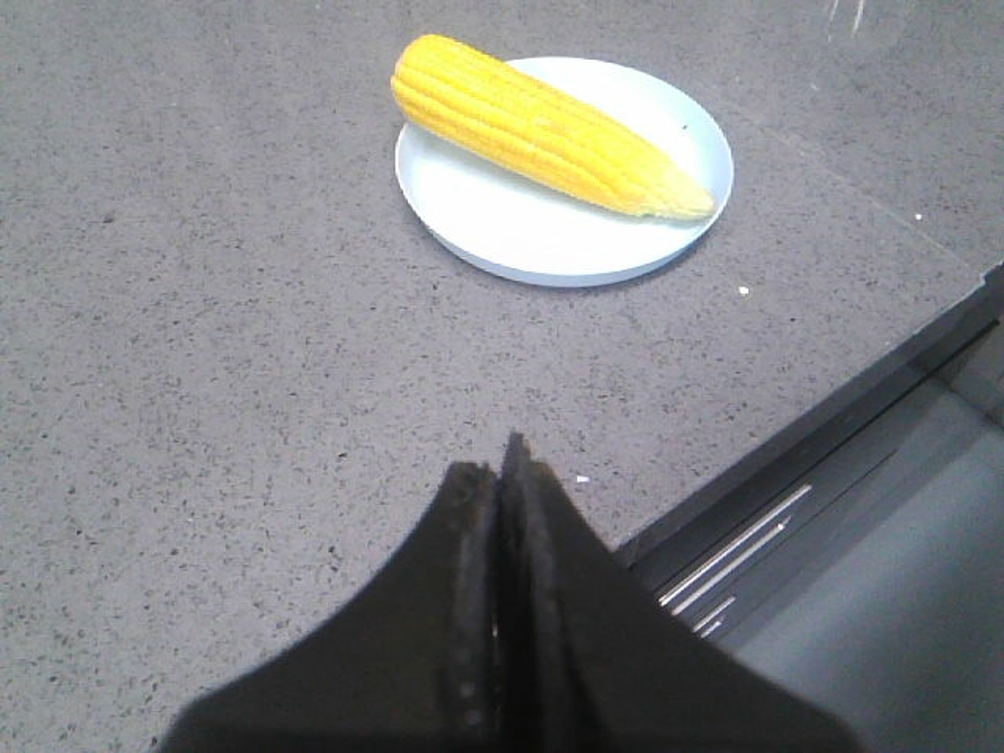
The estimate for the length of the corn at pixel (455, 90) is 7.1 inches.
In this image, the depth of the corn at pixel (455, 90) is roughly 15.7 inches.
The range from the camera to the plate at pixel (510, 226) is 16.1 inches.
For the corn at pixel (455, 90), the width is 1.8 inches.
